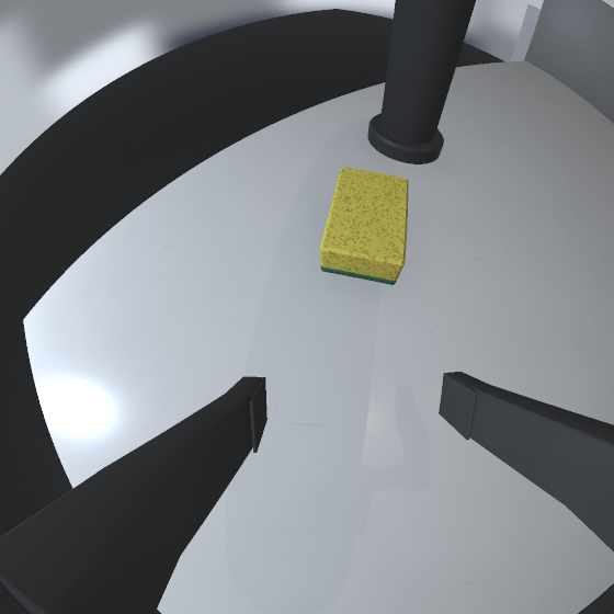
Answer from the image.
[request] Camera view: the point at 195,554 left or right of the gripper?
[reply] For the point at 195,554, it's left.
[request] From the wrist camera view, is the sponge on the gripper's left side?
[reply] no
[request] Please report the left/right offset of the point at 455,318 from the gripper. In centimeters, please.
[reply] Should be 9.1cm right.
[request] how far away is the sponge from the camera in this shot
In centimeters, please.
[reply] About 19.5cm from the camera.
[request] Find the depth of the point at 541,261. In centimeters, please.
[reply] It's about 21.4cm away.
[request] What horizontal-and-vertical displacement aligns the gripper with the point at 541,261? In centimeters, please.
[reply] Needs 21.3cm right and 8.5cm up to point at the point at 541,261.
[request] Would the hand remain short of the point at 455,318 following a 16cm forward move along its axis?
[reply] no
